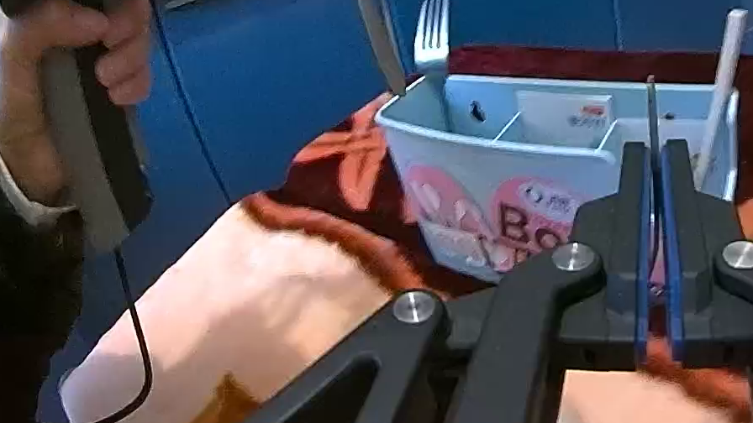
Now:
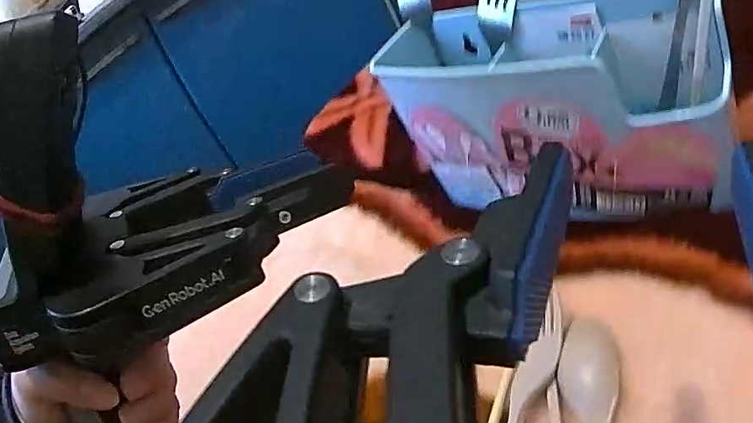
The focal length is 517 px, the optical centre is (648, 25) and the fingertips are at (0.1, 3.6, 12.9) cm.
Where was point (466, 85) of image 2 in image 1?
[471, 153]
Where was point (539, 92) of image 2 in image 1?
[543, 174]
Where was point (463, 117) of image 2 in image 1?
[462, 184]
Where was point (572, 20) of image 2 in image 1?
[585, 107]
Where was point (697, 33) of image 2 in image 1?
[704, 135]
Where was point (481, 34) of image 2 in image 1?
[491, 104]
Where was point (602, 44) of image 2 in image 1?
[612, 135]
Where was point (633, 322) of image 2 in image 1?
[604, 409]
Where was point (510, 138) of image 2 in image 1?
[507, 213]
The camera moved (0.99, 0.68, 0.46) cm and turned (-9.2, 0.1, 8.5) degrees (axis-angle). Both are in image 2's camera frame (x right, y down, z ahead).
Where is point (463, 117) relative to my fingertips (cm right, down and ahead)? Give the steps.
In image 1: (462, 184)
Lens distortion: noticeable, but triangulation still works here
Without the rotation = (462, 184) rotated by (9.2, -0.1, -8.5) degrees = (487, 121)
Disparity in x = 487 - 463 = 24 px
Pixels from centre = 487 - 648 = -161 px
Depth = (focal length · move right - pixels from centre · move ahead) / disparity = (517 · 0.99 - (-161) · 0.46) / 24 = (511.83 - (-74.06)) / 24 = 585.89 / 24 = 24.4 cm
Right of the camera ≈ -9.2 cm
Down from the camera ≈ 4.7 cm
Offset = (right, down, depth) - fingertips = (-9.2, 4.7, 24.4) - (0.1, 3.6, 12.9) = (-9.3, 1.1, 11.5) cm
Between the fingers? no
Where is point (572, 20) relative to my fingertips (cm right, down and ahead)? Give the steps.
In image 1: (585, 107)
Lens distortion: small
Without the rotation = (585, 107) rotated by (9.2, -0.1, -8.5) degrees = (591, 32)
Disparity in x = 591 - 572 = 19 px
Pixels from centre = 591 - 648 = -57 px
Depth = (focal length · move right - pixels from centre · move ahead) / disparity = (517 · 0.99 - (-57) · 0.46) / 19 = (511.83 - (-26.22)) / 19 = 538.05 / 19 = 28.3 cm
Right of the camera = (x - centre x) · depth / focal length = (572 - 648) · 28.3 / 517 = -4.2 cm
Down from the camera = (y - centre y) · depth / focal length = (20 - 25) · 28.3 / 517 = -0.3 cm
Offset = (right, down, depth) - fingertips = (-4.2, -0.3, 28.3) - (0.1, 3.6, 12.9) = (-4.3, -3.9, 15.4) cm
Between the fingers? no
